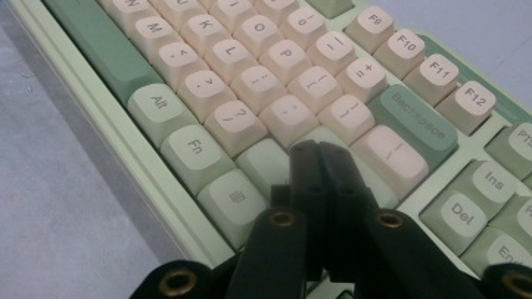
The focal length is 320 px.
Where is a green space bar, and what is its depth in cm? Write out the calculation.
Position in the image: (120, 64)
Edge pixels: (78, 46), (112, 20)
Size in the image = √((112 − 78)² + (46 − 20)²) = 43 px
True size ≈ 1.7 cm
Distance = focal length × true size / size in the image = 320 × 1.7 / 43 = 12.7 cm
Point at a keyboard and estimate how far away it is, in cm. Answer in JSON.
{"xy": [215, 72], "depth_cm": 13.3}
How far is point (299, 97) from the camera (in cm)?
13.1
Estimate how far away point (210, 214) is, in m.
0.106
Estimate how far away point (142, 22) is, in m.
0.134
